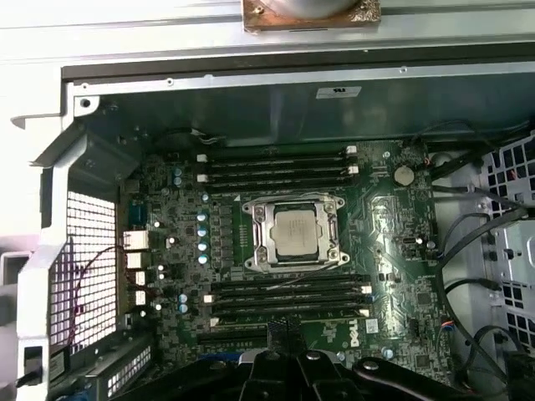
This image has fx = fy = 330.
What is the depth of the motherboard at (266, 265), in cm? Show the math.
Actual size ≈ 28.5 cm
Opposite edges: (144, 270), (434, 260)
Apparent size = √((434 - 144)² + (270 - 260)²) = 290 px
Distance from the camera = focal length × actual size / apparent size = 330 × 28.5 / 290 = 32.4 cm
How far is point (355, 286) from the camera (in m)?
0.32
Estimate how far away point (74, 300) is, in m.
0.22
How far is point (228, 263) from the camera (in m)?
0.32
